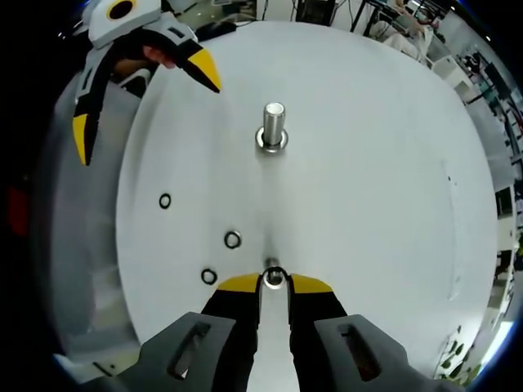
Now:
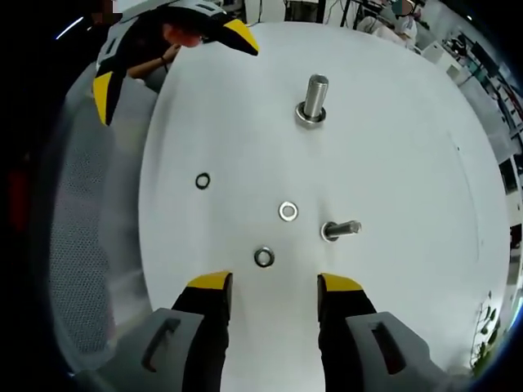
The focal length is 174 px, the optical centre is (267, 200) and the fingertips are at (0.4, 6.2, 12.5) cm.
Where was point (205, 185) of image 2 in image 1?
[167, 205]
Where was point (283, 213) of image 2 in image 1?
[228, 241]
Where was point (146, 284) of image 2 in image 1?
[120, 281]
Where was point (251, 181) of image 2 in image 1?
[204, 207]
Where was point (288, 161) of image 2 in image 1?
[240, 189]
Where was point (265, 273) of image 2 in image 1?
[211, 289]
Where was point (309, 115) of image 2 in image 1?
[268, 143]
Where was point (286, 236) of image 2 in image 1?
[229, 262]
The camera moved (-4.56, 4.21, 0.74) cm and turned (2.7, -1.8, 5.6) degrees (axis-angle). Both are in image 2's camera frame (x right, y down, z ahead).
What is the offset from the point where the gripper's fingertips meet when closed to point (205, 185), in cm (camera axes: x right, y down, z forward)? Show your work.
Same point in image 1: (167, 205)
Lens distortion: too large to triangulate
Estimated depth ≈ 17.7 cm
Right of the camera ≈ -6.6 cm
Down from the camera ≈ -1.6 cm
Offset = (right, down, depth) − fingertips = (-6.6, -1.6, 17.7) − (0.4, 6.2, 12.5) = (-7.0, -7.8, 5.2) cm
Would closing now pinch that exact spot? no
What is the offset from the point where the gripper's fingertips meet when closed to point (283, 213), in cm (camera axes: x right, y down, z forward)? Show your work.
Same point in image 1: (228, 241)
Lens distortion: small
With the camera's turn undone = (228, 241) rotated by (-2.7, 1.8, -5.6) degrees = (238, 253)
Shift in x = 238 − 283 = -45 px
Pixels from centre = 238 − 267 = -29 px
Depth = (focal length × move right − pixels from centre × move ahead) ÷ shift = (174 × (-4.56) − (-29) × 0.74) ÷ (-45) = (-793.44 − (-21.46)) ÷ (-45) = -771.98 ÷ (-45) = 17.2 cm
Right of the camera = (x − centre x) × depth ÷ focal length = (283 − 267) × 17.2 ÷ 174 = 1.6 cm
Down from the camera = (y − centre y) × depth ÷ focal length = (213 − 200) × 17.2 ÷ 174 = 1.3 cm
Offset = (right, down, depth) − fingertips = (1.6, 1.3, 17.2) − (0.4, 6.2, 12.5) = (1.2, -4.9, 4.7) cm
Would closing now pinch that exact spot? no
